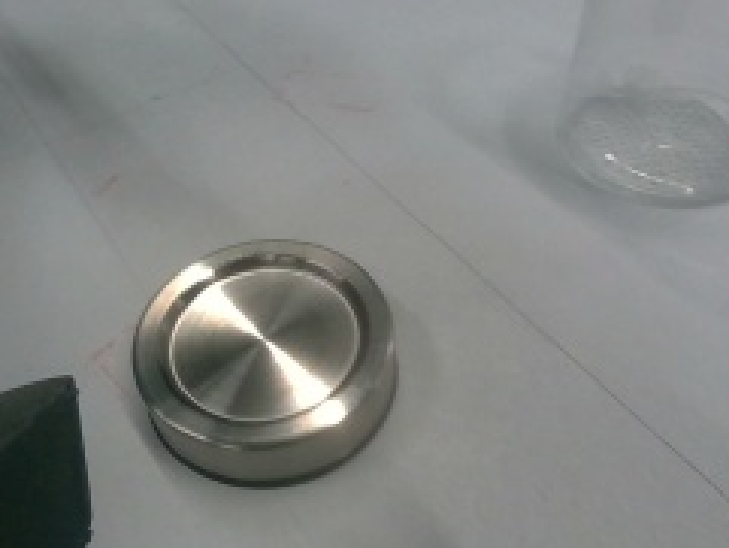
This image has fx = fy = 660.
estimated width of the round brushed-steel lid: 7.0cm
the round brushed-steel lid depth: 17.8cm
